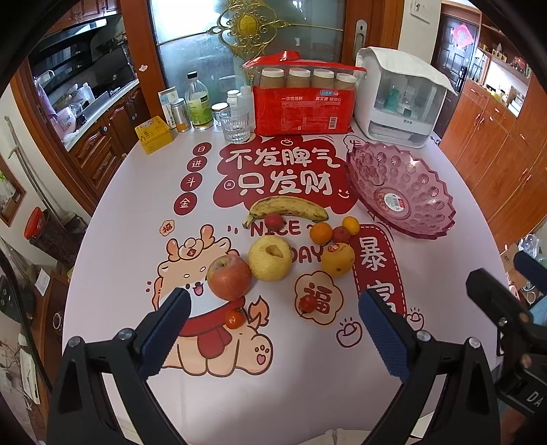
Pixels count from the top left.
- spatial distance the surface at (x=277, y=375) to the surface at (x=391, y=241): 32.2 cm
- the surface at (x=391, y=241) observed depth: 37.3 cm
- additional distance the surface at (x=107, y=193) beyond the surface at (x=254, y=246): 15.9 cm
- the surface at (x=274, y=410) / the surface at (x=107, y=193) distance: 66.3 cm
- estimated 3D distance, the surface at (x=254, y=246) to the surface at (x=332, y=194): 22.5 cm
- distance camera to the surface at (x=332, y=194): 43.8 cm
